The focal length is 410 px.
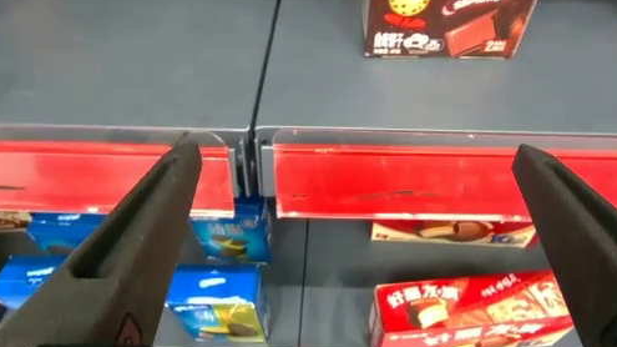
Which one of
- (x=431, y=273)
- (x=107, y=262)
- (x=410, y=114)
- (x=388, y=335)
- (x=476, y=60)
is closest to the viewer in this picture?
(x=107, y=262)

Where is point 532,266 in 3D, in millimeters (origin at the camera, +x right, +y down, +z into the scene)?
(334, 139, 590)

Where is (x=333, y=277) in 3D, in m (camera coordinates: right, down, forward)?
(0.037, 0.153, 0.603)

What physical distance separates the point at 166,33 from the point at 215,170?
11.6 centimetres

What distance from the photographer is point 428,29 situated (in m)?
0.228

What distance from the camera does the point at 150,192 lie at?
0.100m

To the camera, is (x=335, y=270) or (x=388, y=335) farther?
(x=335, y=270)

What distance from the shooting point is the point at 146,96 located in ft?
0.770

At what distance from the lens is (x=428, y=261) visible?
1.995ft

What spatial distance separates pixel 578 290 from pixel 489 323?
40.4cm

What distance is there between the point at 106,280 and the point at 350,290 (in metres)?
0.545

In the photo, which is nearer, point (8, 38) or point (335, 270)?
point (8, 38)

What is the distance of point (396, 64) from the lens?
24.2 cm

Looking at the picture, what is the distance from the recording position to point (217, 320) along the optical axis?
19.45 inches

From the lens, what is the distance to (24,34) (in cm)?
27.6

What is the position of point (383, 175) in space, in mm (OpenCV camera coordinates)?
(39, 1, 209)

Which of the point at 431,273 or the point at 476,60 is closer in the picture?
the point at 476,60

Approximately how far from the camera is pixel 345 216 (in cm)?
22.0

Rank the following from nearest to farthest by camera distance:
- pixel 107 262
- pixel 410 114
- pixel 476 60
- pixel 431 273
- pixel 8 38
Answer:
pixel 107 262, pixel 410 114, pixel 476 60, pixel 8 38, pixel 431 273

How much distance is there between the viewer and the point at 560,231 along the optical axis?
9.6cm

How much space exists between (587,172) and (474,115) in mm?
65

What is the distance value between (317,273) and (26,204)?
43.0 cm

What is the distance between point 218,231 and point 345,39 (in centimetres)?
37.1
